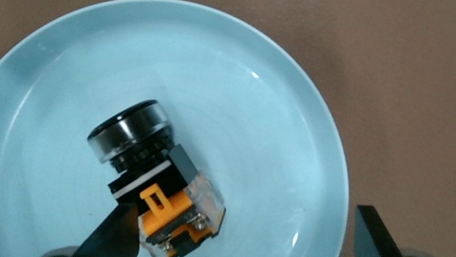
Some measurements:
(1) Does the ray from the fingers go within 40 mm of the round blue plate at (276,101)?
Solution: Nope
(2) In the wrist view, how should the gripper be shifted to sit in line with the small black-and-orange plastic switch at (158,187) in millimeters?
Solution: Just 37 mm to the left and 20 mm up.
(3) Along the gripper's forward direction, how far do the fingertips have left to the round blue plate at (276,101) in millimeters?
Solution: 26 mm from the fingertips.
